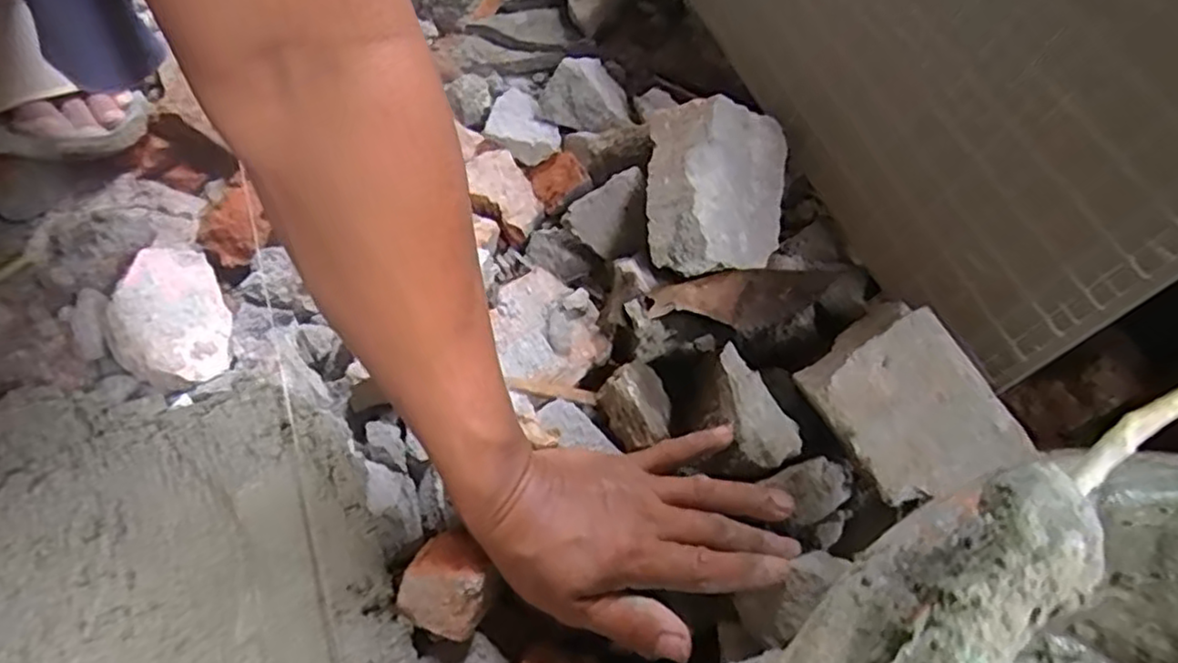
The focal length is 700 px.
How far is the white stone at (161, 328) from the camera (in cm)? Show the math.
Opposite edges: (169, 246), (169, 392)
Real size ≈ 9.1 cm
Apparent size = 392 − 246 = 146 px
Depth = focal length × real size / apparent size = 700 × 9.1 / 146 = 43.6 cm
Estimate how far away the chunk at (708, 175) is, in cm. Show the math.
Opposite edges: (717, 95), (717, 271)
Real size ≈ 11.1 cm
Apparent size = 271 − 95 = 176 px
Depth = focal length × real size / apparent size = 700 × 11.1 / 176 = 44.1 cm
